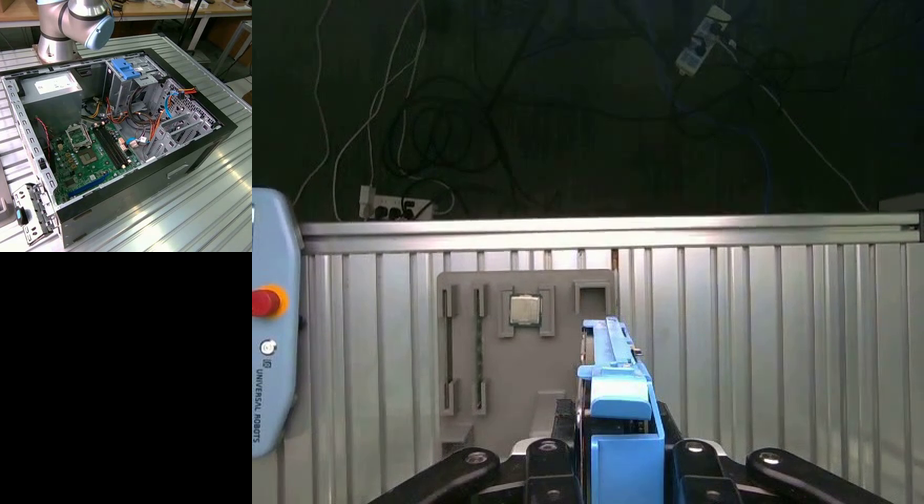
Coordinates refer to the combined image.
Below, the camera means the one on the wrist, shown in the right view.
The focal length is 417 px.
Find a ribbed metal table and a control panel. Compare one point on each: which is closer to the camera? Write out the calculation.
Ribbed metal table: pixel (777, 337), depth ≈ 50.4 cm
Control panel: pixel (267, 337), depth ≈ 44.7 cm
Comparison: 44.7 < 50.4
Closer to the camera: control panel
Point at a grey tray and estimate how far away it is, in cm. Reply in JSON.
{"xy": [467, 348], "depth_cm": 48.1}
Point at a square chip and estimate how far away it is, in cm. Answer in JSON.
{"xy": [527, 309], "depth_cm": 47.3}
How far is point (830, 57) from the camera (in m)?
1.36
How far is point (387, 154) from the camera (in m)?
1.32
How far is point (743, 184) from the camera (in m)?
1.36
